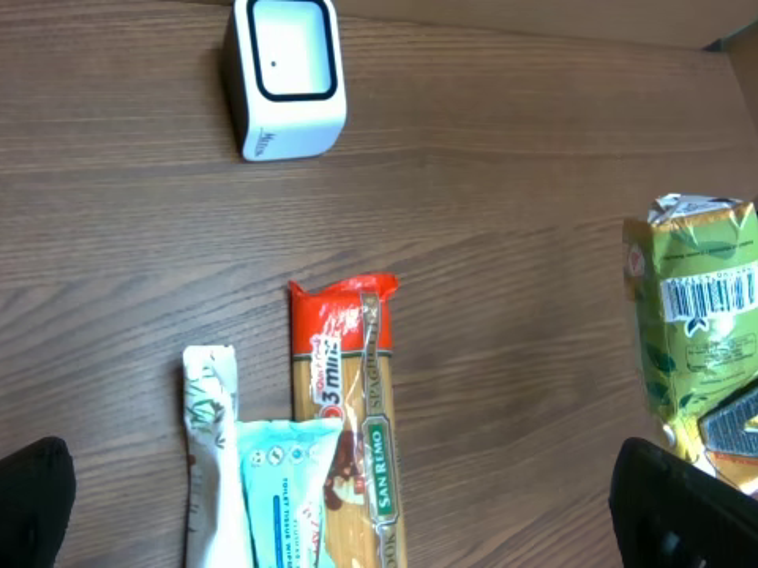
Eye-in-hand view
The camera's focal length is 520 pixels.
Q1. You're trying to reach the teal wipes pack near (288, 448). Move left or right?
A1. left

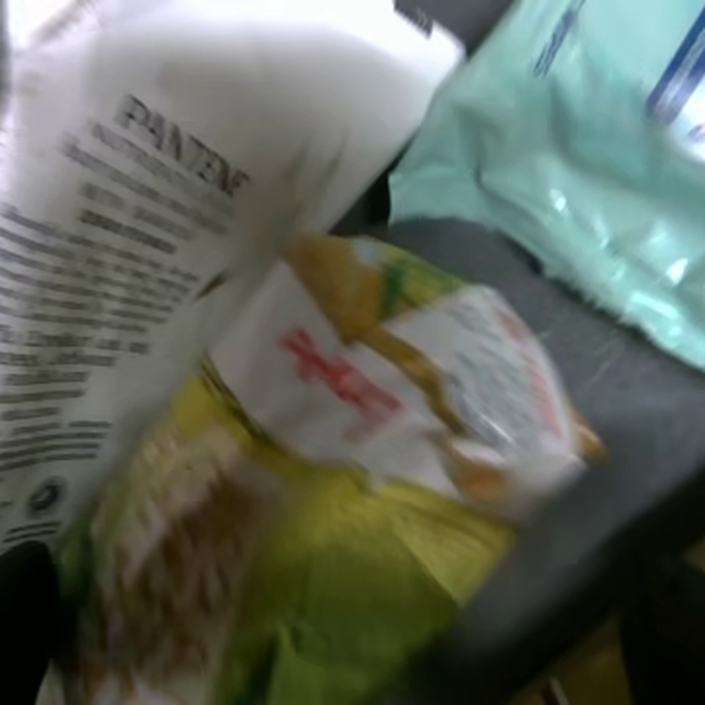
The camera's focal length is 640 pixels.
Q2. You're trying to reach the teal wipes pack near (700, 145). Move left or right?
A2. right

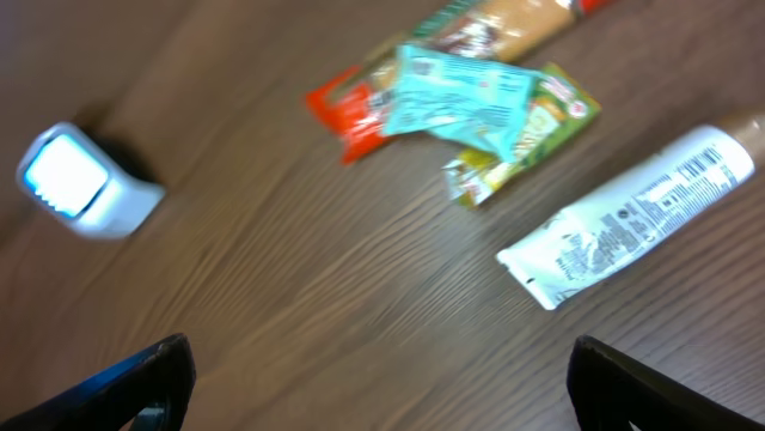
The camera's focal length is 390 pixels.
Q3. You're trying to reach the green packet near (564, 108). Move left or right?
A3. right

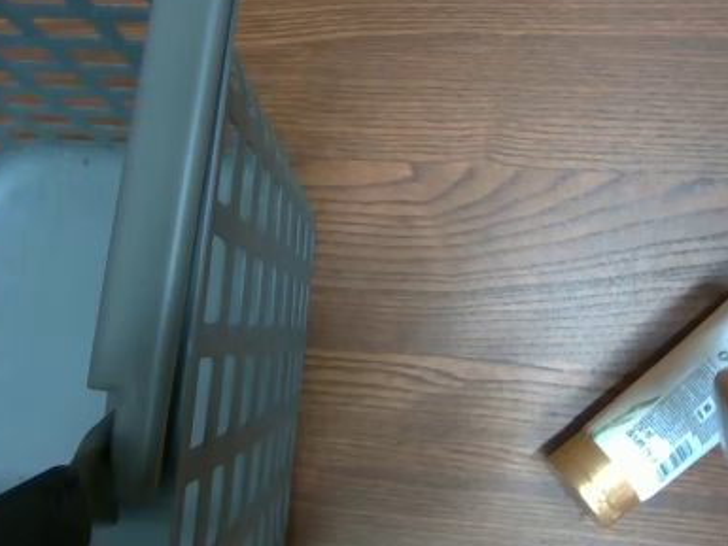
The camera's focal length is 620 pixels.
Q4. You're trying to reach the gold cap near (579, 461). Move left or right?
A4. right

